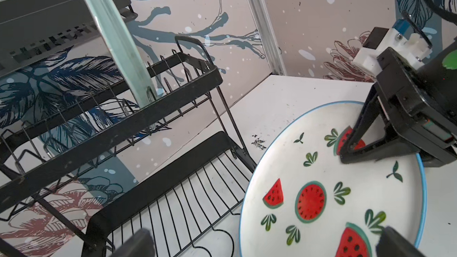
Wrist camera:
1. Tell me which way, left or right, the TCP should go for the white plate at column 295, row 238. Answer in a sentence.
Aligning the TCP with the white plate at column 295, row 238 requires a shift to the right.
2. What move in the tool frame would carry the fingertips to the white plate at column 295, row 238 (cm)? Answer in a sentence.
It's 3.4 cm to the right, 12.6 cm down and 8.9 cm forward in the gripper's frame.
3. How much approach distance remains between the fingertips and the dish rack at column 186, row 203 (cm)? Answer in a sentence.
The dish rack at column 186, row 203 lies ahead of the gripper tips, along the gripper axis, by 25.2 cm.
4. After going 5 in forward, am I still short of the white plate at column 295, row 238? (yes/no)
no
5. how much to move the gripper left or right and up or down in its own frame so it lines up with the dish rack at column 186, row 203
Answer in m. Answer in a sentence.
The gripper should go 0.142 m to the left and 0.262 m down.
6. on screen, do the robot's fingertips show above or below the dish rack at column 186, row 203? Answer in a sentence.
In the camera image, the robot's fingertips are below the dish rack at column 186, row 203.
